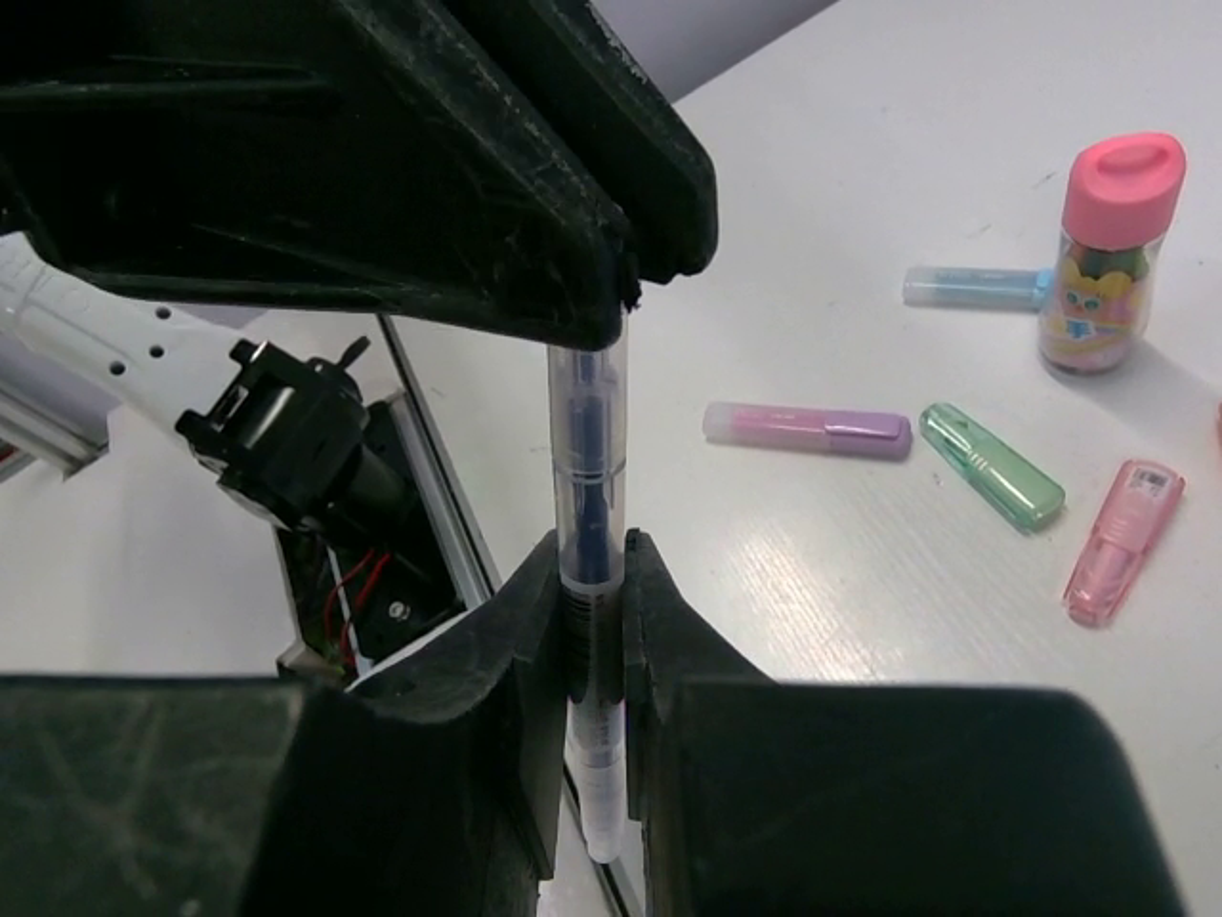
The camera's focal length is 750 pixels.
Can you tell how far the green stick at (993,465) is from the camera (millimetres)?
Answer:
378
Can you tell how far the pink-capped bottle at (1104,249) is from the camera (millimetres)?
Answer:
329
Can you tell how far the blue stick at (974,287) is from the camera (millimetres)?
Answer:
440
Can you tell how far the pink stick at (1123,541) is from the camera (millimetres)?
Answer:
338
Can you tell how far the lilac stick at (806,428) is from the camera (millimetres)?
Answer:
425
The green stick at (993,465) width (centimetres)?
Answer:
2.7
